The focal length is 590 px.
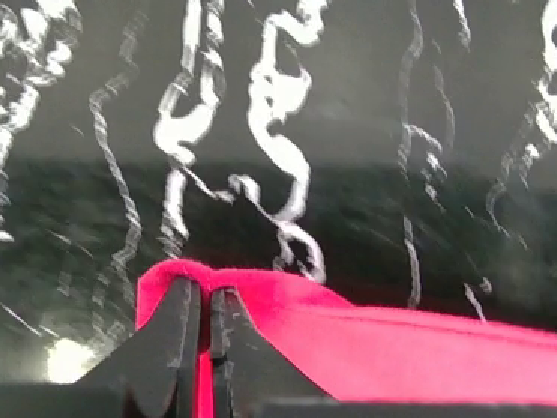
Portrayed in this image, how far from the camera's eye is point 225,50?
0.822 ft

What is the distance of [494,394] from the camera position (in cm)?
23.0

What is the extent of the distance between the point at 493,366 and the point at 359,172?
92mm

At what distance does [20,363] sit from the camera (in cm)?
23.1

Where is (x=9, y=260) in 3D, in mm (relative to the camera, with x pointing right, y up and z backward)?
(-112, -22, -233)

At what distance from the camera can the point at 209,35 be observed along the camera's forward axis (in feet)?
0.820

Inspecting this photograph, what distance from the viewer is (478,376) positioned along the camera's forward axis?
8.97 inches

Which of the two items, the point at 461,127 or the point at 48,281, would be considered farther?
the point at 461,127

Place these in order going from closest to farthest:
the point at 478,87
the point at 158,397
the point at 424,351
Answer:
the point at 158,397 → the point at 424,351 → the point at 478,87

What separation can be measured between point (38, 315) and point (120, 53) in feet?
0.379

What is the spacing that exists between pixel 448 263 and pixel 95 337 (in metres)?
0.153

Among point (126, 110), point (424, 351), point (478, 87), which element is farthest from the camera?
point (478, 87)

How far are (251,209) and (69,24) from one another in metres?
0.110

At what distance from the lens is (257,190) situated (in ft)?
0.816

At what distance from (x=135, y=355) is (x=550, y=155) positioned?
22.9 cm

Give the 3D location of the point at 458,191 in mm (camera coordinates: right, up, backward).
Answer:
(76, 7, -260)

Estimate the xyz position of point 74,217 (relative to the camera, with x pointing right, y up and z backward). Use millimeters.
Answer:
(-86, -3, -238)

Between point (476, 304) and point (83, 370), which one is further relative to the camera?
point (476, 304)

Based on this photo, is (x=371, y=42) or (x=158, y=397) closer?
(x=158, y=397)

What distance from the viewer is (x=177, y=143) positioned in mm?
245

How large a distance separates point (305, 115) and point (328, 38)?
35 millimetres

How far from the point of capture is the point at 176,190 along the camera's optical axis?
0.801ft

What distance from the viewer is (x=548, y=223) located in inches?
10.43
